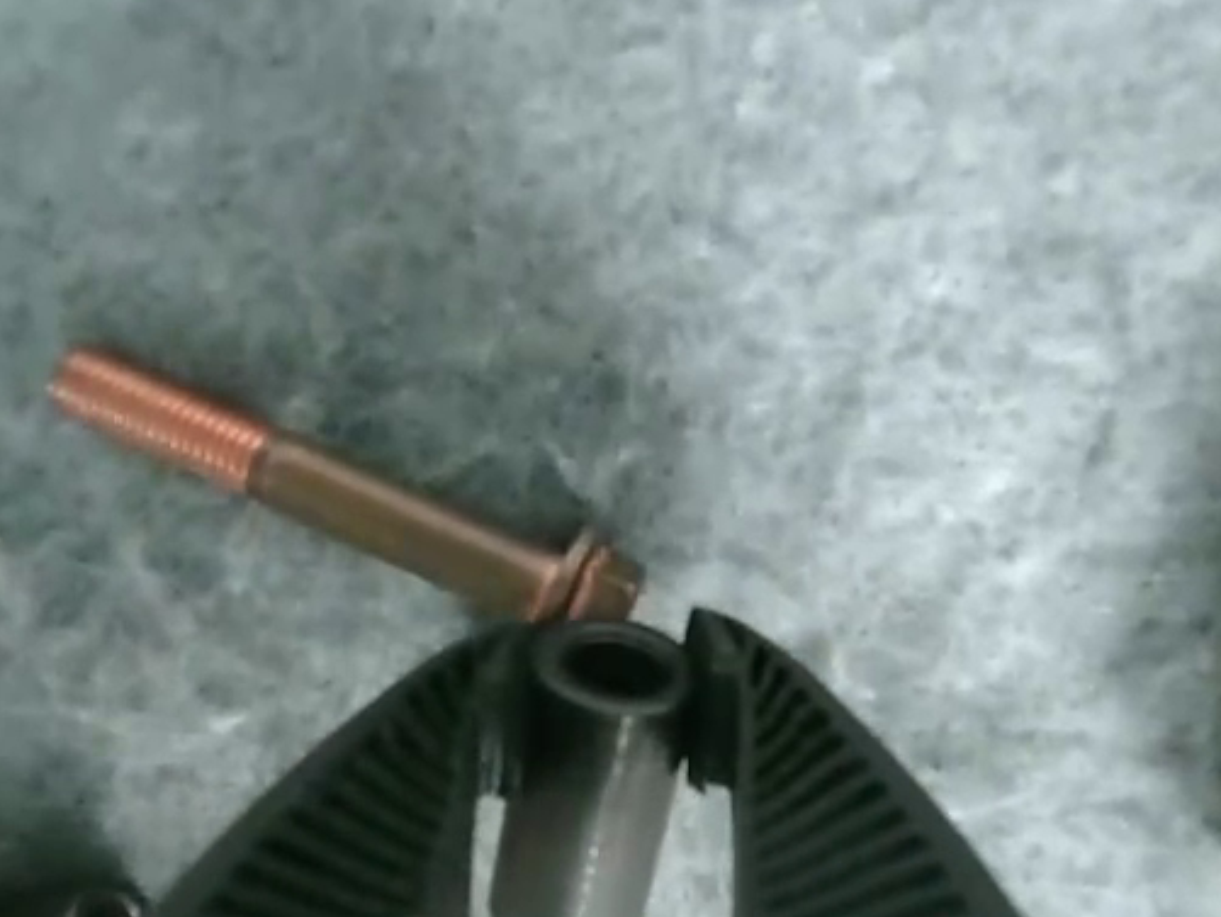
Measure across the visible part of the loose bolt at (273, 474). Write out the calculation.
Physical size ≈ 7.4 cm
Endpoints: (49, 393), (632, 605)
Apparent size = √((632 − 49)² + (605 − 393)²) = 620 px
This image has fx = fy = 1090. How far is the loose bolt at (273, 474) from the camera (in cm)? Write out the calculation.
Depth = focal length × physical size / apparent size = 1090 × 7.4 / 620 = 13.0 cm
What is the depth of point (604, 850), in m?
0.114
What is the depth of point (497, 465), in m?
0.133
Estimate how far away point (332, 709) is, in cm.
13.9
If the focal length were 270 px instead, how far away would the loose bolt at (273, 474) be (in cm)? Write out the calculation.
Depth = focal length × physical size / apparent size = 270 × 7.4 / 620 = 3.2 cm
